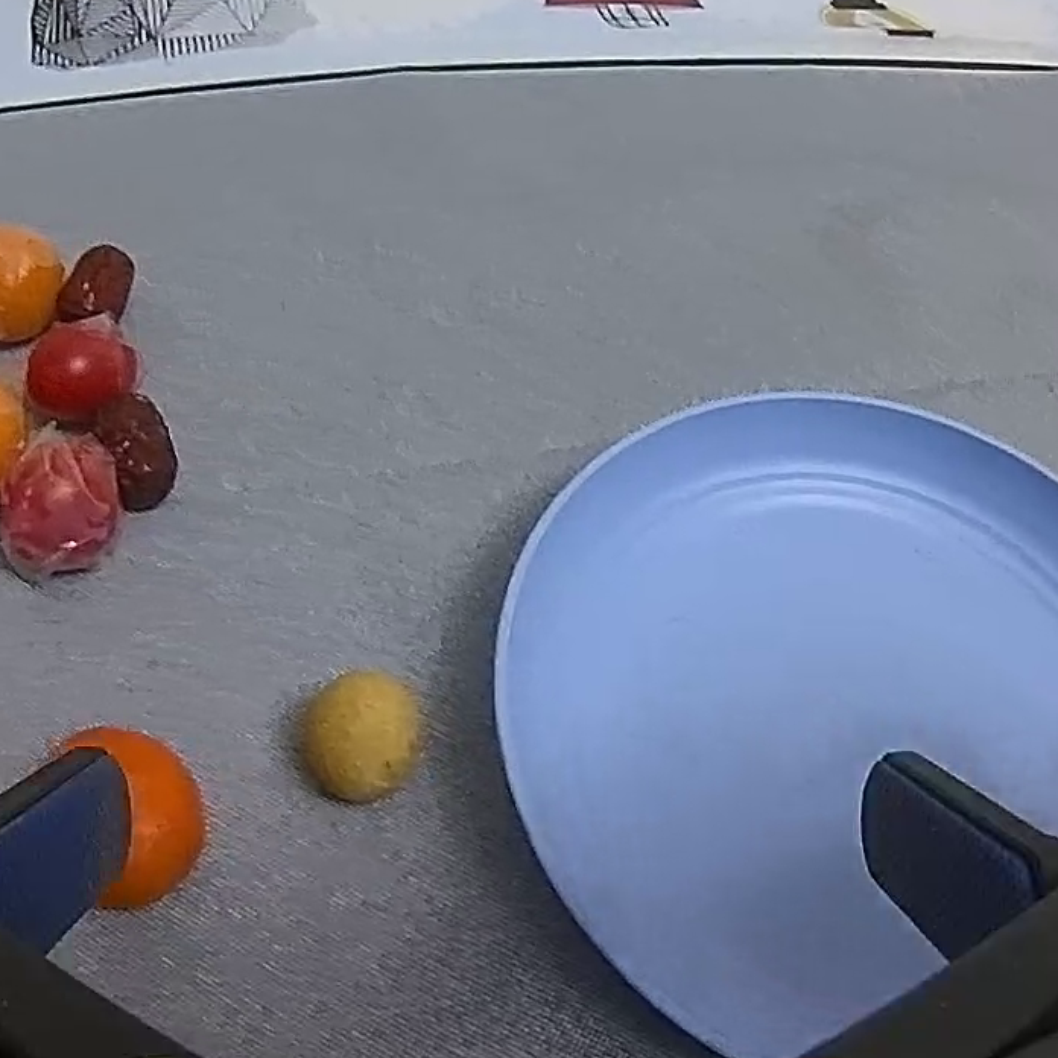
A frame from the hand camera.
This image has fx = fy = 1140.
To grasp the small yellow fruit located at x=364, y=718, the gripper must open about 3 cm.
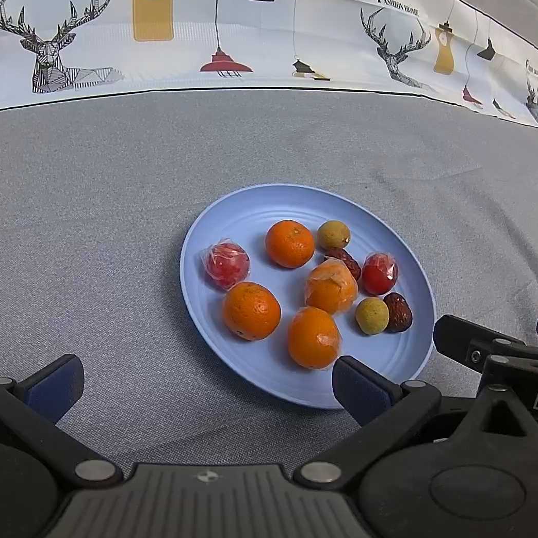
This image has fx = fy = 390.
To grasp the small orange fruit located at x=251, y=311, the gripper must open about 4 cm.
